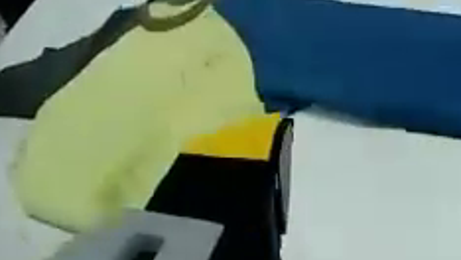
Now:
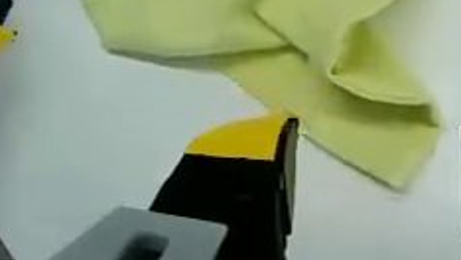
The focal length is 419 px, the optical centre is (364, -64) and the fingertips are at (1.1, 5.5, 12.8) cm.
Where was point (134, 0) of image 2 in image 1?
[45, 178]
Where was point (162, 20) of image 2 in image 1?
[59, 199]
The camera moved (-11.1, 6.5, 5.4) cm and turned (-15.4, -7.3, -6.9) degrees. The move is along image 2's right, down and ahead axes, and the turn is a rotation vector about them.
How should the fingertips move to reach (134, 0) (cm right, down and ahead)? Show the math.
In image 1: (45, 178)
Lens distortion: too large to triangulate
Estimated depth ≈ 29.0 cm
Right of the camera ≈ -18.0 cm
Down from the camera ≈ 5.0 cm
Offset = (right, down, depth) − fingertips = (-18.0, 5.0, 29.0) − (1.1, 5.5, 12.8) = (-19.1, -0.5, 16.2) cm
Between the fingers? no
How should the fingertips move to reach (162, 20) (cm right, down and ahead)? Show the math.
In image 1: (59, 199)
Lens distortion: too large to triangulate
Estimated depth ≈ 26.9 cm
Right of the camera ≈ -14.4 cm
Down from the camera ≈ 6.0 cm
Offset = (right, down, depth) − fingertips = (-14.4, 6.0, 26.9) − (1.1, 5.5, 12.8) = (-15.5, 0.5, 14.1) cm
Between the fingers? no
